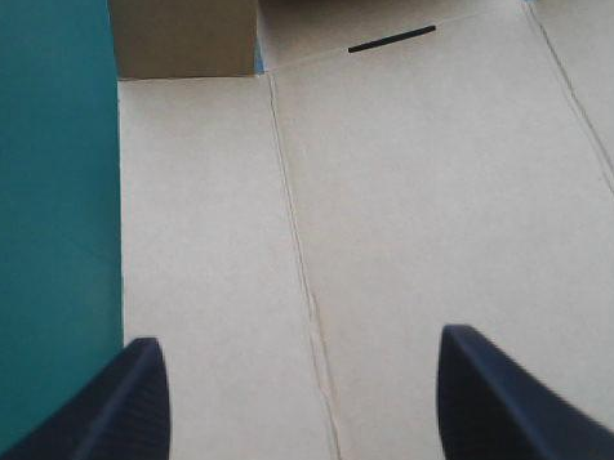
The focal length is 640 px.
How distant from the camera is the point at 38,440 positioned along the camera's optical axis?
3.26 inches

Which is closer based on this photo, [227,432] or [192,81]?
[227,432]

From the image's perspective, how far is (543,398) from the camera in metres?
0.09

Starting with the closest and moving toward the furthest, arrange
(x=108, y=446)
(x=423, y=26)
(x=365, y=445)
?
1. (x=108, y=446)
2. (x=365, y=445)
3. (x=423, y=26)

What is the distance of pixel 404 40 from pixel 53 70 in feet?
0.86

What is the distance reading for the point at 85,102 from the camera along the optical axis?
1.508 ft

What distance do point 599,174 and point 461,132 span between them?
0.258 ft

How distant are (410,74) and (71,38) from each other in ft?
0.88

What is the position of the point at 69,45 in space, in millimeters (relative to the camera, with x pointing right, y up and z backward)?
(-184, 143, -490)

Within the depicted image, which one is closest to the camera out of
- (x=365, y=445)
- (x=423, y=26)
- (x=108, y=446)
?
(x=108, y=446)

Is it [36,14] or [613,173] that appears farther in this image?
[36,14]

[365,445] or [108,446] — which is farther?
[365,445]

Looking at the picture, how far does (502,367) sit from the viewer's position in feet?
0.33

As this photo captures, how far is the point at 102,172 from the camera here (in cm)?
42.7

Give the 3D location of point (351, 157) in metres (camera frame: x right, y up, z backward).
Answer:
(0.027, 0.045, -0.391)

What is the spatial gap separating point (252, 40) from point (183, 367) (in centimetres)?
21.8

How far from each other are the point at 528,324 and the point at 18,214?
1.062 ft

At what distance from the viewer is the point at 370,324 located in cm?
34.1

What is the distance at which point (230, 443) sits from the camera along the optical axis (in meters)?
0.33

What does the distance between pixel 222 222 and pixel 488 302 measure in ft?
0.53

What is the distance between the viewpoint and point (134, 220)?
40.0 centimetres

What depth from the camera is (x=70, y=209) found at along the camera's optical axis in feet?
1.37

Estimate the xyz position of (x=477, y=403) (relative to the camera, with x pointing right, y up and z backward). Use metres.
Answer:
(0.026, -0.026, -0.098)
